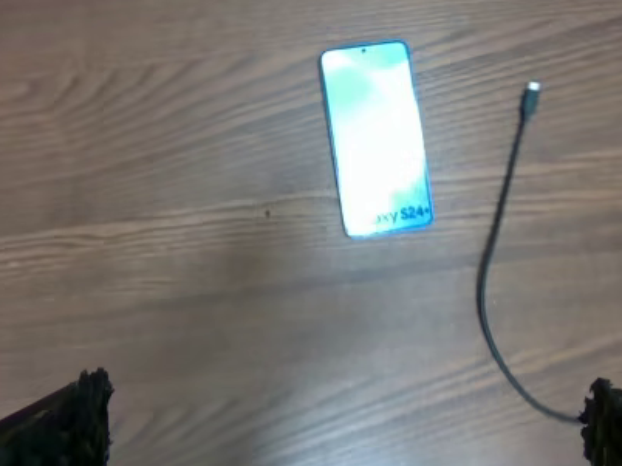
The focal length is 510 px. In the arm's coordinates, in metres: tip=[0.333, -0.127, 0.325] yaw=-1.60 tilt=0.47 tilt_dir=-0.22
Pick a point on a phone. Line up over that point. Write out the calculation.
Phone: pixel (367, 70)
Spot straight below the gripper: (312, 271)
Error right in the picture ≈ 0.043 m
Error up in the picture ≈ 0.168 m
Picture right, in the arm's axes = (cos(yaw), sin(yaw)) = (cos(-1.60), sin(-1.60)) = (-0.029, -1.000)
Picture up, in the arm's axes = (-sin(yaw), cos(yaw)) = (1.000, -0.029)
Move = error right × picture right + error up × picture up = 0.043 × (-0.029, -1.000) + 0.168 × (1.000, -0.029) = (0.167, -0.048) m
New position = tip + move = (0.333, -0.127) + (0.167, -0.048) = (0.500, -0.175) m
Length of the move = √(0.167² + (-0.048)²) = 0.174 m
Already lined up (within 0.02 m)? 0.174 ≥ 0.02, so no
